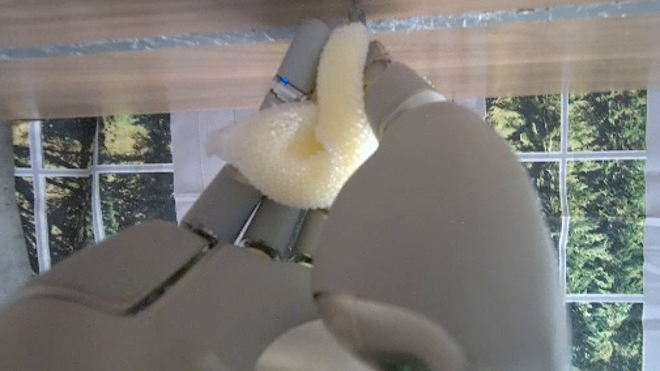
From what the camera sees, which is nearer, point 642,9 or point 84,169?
point 642,9

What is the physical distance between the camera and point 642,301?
40.1 centimetres

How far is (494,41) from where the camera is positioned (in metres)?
0.21

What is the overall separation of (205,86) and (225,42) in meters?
0.13

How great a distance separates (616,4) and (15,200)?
0.79 meters

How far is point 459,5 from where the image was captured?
0.513ft

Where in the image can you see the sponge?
(303, 131)

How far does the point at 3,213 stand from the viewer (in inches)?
20.17

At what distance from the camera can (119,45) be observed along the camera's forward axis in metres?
0.20

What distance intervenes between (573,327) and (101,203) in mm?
766

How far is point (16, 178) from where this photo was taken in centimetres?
51.2

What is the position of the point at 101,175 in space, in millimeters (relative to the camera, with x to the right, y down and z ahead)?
(-366, -14, 493)

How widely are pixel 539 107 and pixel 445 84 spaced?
7.46 inches

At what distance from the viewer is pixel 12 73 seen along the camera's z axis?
264mm

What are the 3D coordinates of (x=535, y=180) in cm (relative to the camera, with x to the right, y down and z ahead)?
(30.4, -0.6, 41.1)

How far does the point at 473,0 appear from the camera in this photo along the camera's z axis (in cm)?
15.1

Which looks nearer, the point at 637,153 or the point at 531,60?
the point at 531,60

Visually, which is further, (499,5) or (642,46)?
(642,46)
